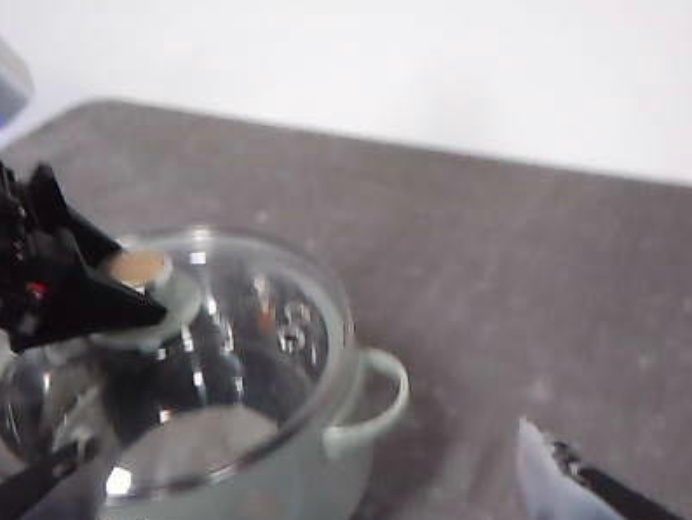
Determine whether the surface at (x=591, y=501) or the surface at (x=368, y=477) is closer to the camera. Answer: the surface at (x=591, y=501)
How far back from the lens is the surface at (x=91, y=229) in cm? Answer: 43.9 cm
closer to camera: the surface at (x=61, y=466) or the surface at (x=501, y=440)? Answer: the surface at (x=61, y=466)
Of the surface at (x=654, y=400) and the surface at (x=337, y=478), which sits deeper in the scene? Answer: the surface at (x=654, y=400)
If you measured straight from the surface at (x=654, y=400) to the surface at (x=91, y=229) with a ruler, what would you get in cm? Answer: 41.3 cm
